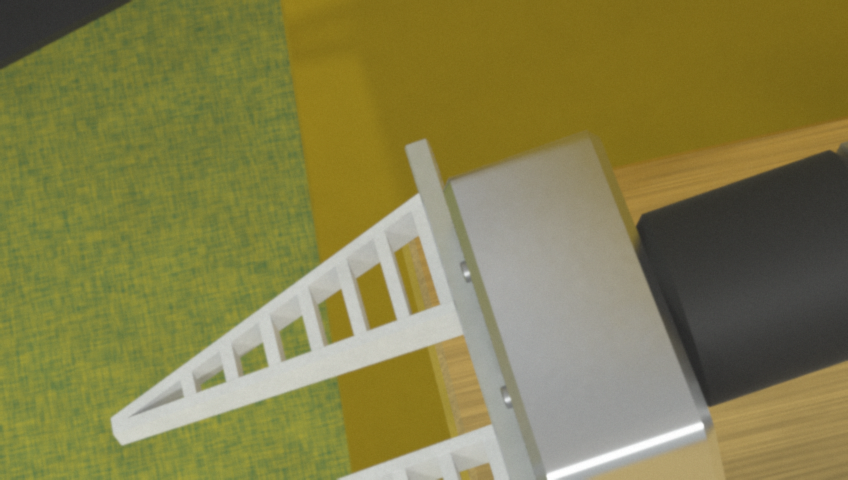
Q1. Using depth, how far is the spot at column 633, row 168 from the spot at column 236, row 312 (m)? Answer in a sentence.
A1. That's roughly 1.00 m.

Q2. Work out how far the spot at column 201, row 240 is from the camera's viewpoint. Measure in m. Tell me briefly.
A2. 1.56 m or so.

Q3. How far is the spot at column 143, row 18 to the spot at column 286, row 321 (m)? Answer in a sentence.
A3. I get 1.25 m.

